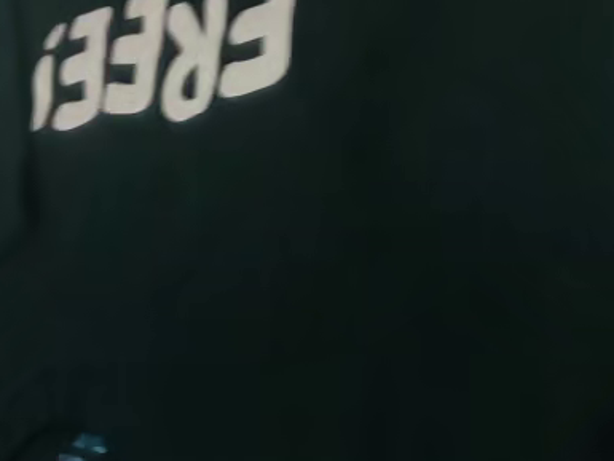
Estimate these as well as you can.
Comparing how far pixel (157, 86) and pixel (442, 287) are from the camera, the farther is pixel (157, 86).
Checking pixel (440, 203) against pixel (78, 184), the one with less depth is pixel (440, 203).
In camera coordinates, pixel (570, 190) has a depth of 23.9 centimetres.
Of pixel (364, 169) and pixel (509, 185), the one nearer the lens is pixel (509, 185).
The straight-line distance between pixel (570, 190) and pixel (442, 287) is 4.2 centimetres.
